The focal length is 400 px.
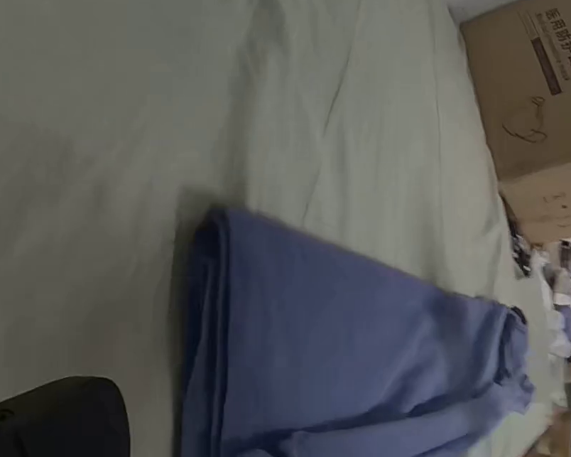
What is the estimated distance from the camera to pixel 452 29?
0.907m

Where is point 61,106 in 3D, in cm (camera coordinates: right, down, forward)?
(-9.0, -4.5, 14.0)

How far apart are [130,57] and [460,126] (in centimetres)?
63.2

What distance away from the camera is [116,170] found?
156 millimetres

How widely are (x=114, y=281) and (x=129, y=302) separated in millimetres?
10

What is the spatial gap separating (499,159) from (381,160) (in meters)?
0.668

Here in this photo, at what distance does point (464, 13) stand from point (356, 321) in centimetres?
118.3

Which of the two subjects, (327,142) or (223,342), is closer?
(223,342)

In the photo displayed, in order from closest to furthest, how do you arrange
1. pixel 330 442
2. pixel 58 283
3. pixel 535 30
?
1. pixel 58 283
2. pixel 330 442
3. pixel 535 30

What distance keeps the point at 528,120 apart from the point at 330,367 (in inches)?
34.90

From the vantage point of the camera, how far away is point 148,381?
5.86 inches

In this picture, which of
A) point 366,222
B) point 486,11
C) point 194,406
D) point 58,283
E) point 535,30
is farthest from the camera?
point 486,11

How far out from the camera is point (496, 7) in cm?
99.4

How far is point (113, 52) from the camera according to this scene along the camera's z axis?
16.1 centimetres

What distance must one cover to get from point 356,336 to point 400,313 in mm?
64

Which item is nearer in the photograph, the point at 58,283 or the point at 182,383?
the point at 58,283

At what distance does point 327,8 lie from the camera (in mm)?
330

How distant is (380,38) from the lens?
422mm

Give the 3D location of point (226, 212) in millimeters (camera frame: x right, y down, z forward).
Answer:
(-28, -7, 189)

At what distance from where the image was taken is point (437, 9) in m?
0.808

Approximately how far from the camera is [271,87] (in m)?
0.243

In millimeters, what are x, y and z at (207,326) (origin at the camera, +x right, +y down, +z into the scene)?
(-35, 43, 173)

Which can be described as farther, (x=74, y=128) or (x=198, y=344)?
(x=198, y=344)
